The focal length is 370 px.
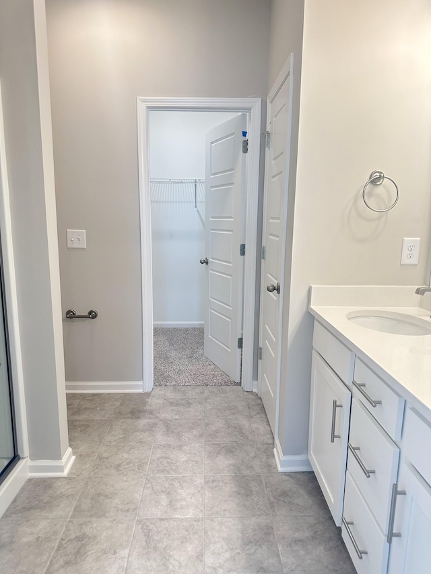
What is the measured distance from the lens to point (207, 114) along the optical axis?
3.92 meters

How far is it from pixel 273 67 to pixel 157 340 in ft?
8.70

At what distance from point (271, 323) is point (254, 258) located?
1.81ft

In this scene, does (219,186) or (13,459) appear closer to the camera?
(13,459)

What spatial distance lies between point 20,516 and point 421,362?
169 centimetres

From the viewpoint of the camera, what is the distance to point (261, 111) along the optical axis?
243 cm

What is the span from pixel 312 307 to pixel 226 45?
1.84 m

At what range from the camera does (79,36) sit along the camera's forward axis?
233 cm

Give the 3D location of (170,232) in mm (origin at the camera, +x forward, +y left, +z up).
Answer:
(4105, 500, 608)

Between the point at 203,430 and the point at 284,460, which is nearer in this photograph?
the point at 284,460

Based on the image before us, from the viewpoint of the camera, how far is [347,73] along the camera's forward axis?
1571mm

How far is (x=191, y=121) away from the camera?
389 cm

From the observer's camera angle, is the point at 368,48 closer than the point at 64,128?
Yes

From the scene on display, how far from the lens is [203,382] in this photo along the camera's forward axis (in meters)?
2.87

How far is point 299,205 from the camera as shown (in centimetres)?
166

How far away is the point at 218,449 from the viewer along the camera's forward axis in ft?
6.67

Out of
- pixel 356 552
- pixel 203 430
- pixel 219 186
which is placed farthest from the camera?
pixel 219 186

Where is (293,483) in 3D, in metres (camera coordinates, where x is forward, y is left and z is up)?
(1.78, -0.38, -0.95)

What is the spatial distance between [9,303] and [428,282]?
1.91m

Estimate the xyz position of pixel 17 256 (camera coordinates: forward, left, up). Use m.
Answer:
(1.65, 0.89, 0.14)

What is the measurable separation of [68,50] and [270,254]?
6.00 ft

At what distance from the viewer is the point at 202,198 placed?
4.06 meters

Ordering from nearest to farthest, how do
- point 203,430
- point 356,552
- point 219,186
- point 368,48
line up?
point 356,552
point 368,48
point 203,430
point 219,186
